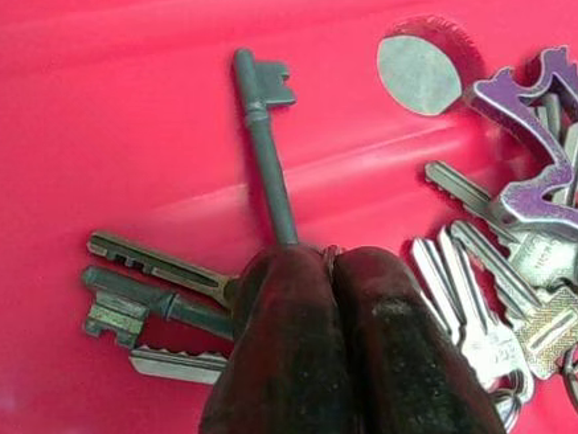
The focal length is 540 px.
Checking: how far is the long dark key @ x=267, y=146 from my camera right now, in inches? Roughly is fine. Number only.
5
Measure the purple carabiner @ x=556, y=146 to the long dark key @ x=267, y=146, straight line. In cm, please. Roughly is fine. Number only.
8
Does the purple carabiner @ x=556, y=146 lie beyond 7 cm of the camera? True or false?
true
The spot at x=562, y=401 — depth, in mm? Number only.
136
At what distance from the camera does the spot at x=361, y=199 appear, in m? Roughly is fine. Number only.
0.13
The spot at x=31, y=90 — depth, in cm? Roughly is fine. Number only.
12
